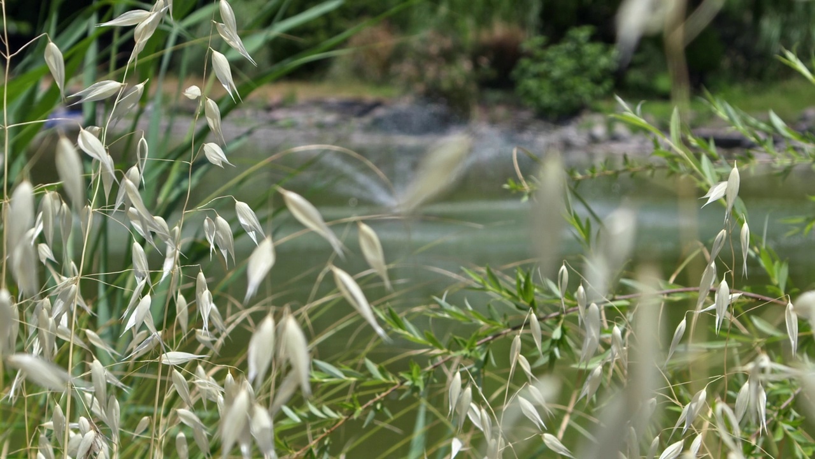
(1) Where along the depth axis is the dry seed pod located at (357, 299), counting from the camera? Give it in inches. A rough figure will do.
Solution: 13 inches.
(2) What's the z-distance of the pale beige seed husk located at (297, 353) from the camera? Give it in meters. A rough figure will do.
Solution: 0.30 meters.
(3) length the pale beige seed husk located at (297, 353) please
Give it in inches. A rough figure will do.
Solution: 1 inch.
